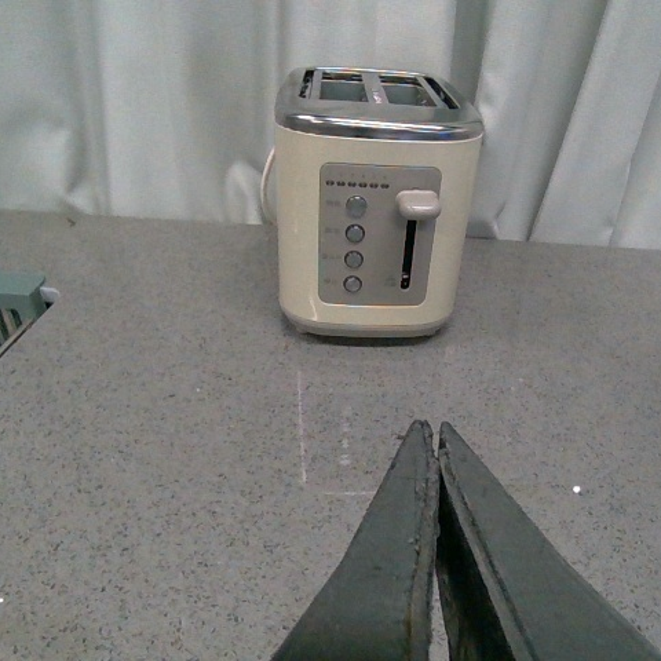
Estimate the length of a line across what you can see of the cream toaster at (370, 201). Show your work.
Physical size ≈ 14.3 cm
Edges: (277, 199), (468, 205)
Size in the image = √((468 - 277)² + (205 - 199)²) = 191 px
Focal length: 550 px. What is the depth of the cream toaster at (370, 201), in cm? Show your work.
Depth = focal length × physical size / size in the image = 550 × 14.3 / 191 = 41.2 cm
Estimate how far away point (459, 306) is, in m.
0.554
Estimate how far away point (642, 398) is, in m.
0.443
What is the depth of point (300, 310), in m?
0.452
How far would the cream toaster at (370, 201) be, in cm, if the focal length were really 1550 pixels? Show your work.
Depth = focal length × physical size / size in the image = 1550 × 14.3 / 191 = 116.0 cm
